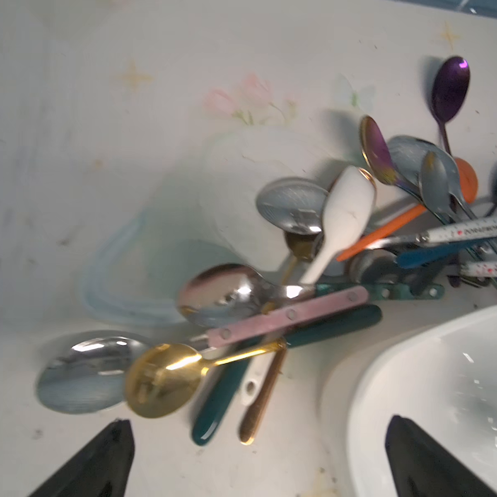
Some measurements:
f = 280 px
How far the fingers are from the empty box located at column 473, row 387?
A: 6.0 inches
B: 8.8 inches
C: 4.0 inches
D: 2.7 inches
B
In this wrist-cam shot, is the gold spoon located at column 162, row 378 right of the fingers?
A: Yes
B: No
B
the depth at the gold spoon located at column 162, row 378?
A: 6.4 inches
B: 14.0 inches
A
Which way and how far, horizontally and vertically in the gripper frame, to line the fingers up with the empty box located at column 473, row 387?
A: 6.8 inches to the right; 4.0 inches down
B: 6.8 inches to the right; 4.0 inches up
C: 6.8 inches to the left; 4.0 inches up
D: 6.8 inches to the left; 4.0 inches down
A
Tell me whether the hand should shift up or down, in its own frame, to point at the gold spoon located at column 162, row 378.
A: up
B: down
B
